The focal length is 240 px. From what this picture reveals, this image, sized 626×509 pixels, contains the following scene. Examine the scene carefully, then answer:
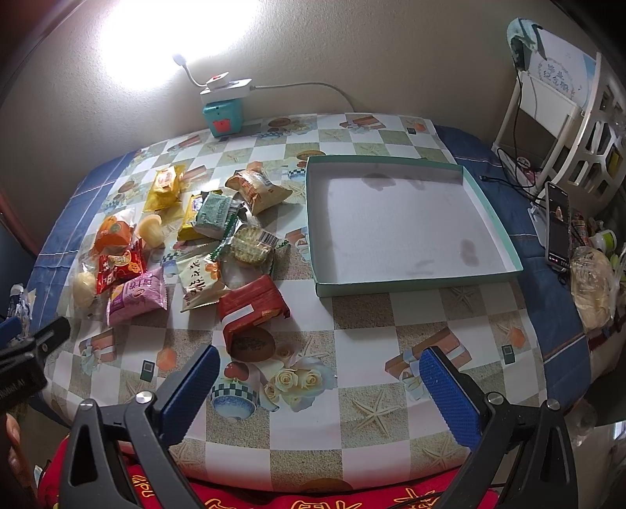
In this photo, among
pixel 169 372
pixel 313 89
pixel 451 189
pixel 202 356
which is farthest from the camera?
pixel 313 89

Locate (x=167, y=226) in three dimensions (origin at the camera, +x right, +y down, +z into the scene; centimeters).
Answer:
(-24.4, -8.2, 33.2)

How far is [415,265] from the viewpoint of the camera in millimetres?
284

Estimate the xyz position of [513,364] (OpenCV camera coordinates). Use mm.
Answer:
(248, 111, 211)

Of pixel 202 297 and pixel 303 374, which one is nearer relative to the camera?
pixel 303 374

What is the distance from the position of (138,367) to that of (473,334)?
0.405 metres

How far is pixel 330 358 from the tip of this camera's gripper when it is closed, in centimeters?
11.4

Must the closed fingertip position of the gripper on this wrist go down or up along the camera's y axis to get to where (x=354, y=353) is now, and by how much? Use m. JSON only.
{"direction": "down", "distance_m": 0.042}

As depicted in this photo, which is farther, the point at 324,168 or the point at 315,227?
the point at 324,168

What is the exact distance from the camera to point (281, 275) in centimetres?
28.4

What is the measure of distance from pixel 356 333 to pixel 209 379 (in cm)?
17.8

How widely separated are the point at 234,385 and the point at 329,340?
11.0cm

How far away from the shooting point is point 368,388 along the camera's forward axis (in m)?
0.215

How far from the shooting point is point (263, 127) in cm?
48.0

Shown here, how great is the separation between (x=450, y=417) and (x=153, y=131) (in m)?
0.798

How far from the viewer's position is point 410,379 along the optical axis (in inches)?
8.50

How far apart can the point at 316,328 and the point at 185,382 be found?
7.15 inches

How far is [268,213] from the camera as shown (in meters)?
0.333

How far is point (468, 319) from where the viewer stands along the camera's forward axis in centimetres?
24.8

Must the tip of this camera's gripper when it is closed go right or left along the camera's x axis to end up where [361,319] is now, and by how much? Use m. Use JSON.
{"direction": "right", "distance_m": 0.047}

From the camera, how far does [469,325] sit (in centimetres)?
24.4

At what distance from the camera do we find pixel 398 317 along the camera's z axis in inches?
10.00

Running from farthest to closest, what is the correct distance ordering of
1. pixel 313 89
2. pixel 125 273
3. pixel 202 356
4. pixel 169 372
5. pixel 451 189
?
1. pixel 313 89
2. pixel 451 189
3. pixel 125 273
4. pixel 169 372
5. pixel 202 356

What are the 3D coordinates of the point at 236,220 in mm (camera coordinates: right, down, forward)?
(-104, -72, 295)

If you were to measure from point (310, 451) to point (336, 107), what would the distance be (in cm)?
66.0

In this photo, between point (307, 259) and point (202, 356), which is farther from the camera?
point (307, 259)

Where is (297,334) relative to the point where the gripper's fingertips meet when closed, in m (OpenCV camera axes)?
(-0.021, 0.025, 0.117)
